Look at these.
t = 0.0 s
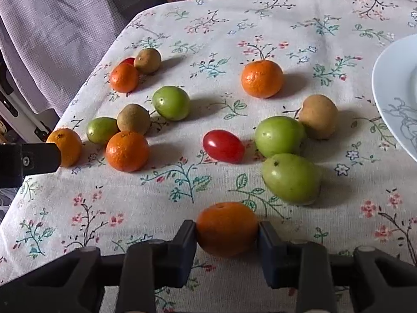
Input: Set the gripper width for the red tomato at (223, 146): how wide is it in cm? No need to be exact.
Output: Around 2 centimetres.
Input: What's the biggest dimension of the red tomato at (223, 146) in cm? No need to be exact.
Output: Around 3 centimetres.
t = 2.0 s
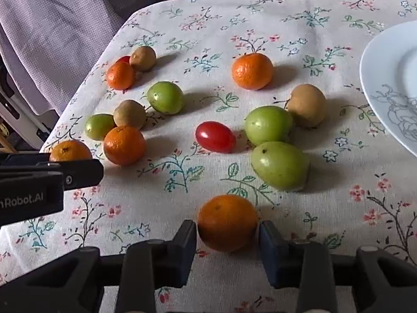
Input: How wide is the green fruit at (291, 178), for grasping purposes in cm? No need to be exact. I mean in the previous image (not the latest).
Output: Around 3 centimetres.
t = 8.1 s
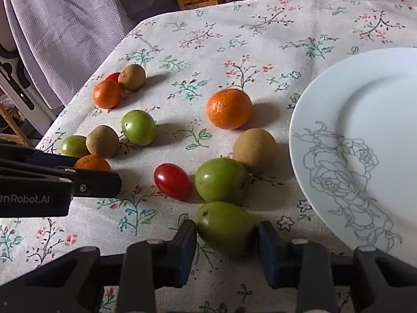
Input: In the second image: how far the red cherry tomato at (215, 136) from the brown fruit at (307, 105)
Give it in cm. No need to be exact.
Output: Around 7 centimetres.
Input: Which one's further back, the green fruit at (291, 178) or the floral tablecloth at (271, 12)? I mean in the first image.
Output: The floral tablecloth.
